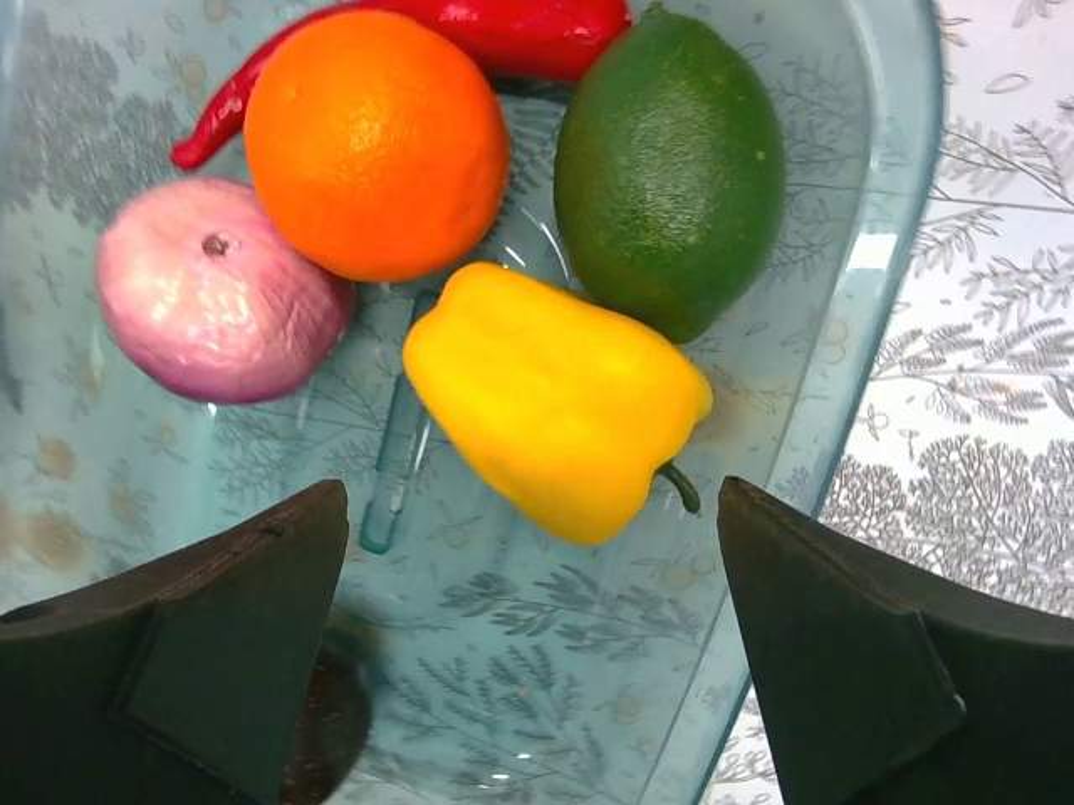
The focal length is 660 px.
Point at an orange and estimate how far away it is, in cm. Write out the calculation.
Location: (378, 146)
Edge pixels: (256, 188), (498, 102)
Size in pixels = √((498 - 256)² + (188 - 102)²) = 257 px
True size ≈ 7.0 cm
Distance = focal length · true size / size in pixels = 660 · 7.0 / 257 = 18.0 cm
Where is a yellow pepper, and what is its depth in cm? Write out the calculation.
Location: (561, 398)
Edge pixels: (499, 492), (628, 319)
Size in pixels = √((628 - 499)² + (492 - 319)²) = 216 px
True size ≈ 6.0 cm
Distance = focal length · true size / size in pixels = 660 · 6.0 / 216 = 18.3 cm
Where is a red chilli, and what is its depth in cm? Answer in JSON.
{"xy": [546, 41], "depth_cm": 18.9}
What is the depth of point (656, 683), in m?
0.263
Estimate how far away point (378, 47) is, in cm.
16.8
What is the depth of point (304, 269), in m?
0.207
